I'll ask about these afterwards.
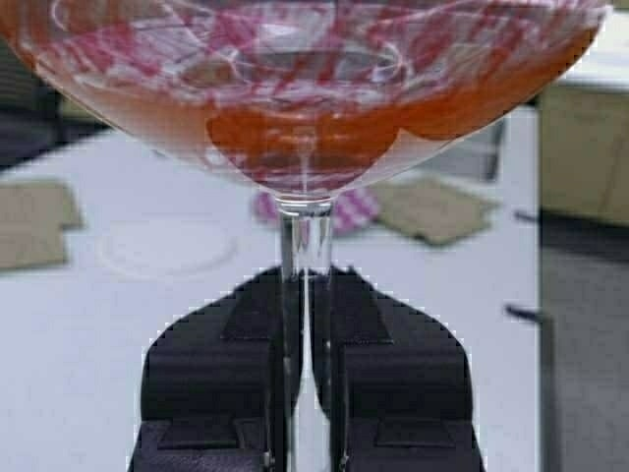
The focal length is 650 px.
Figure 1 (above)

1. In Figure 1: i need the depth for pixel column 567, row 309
Roughly 255 cm.
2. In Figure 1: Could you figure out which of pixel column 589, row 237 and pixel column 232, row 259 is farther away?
Pixel column 589, row 237.
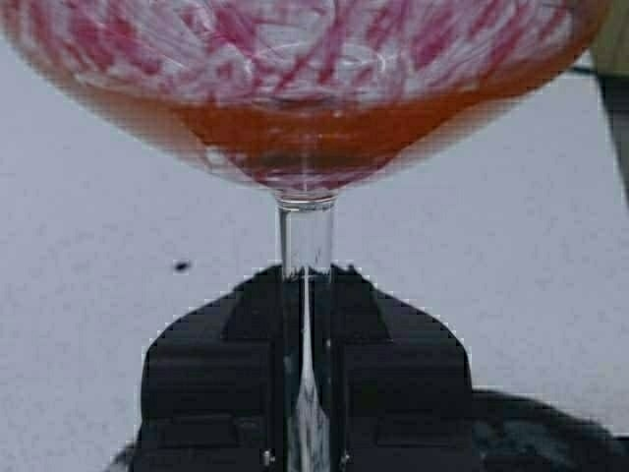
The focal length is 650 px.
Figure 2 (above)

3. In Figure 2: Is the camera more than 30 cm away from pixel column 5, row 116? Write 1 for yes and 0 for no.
1
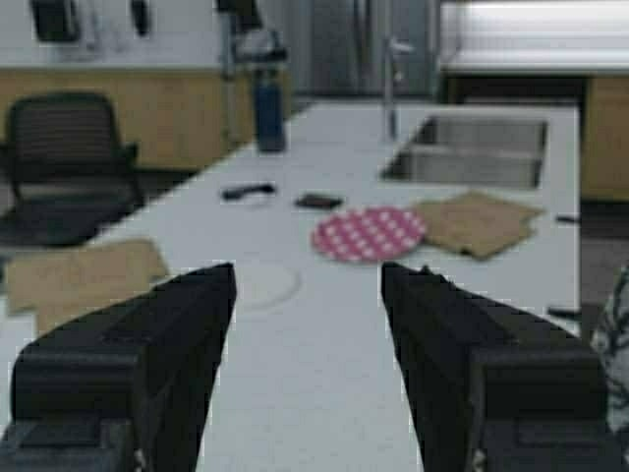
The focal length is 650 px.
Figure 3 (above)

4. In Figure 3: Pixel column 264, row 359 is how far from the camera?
Roughly 88 cm.
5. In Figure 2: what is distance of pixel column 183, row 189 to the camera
Roughly 42 cm.
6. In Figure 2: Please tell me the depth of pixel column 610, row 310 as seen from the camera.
Roughly 34 cm.
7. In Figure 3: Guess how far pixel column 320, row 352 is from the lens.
Roughly 89 cm.
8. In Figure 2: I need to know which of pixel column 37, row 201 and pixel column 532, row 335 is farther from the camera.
Pixel column 37, row 201.
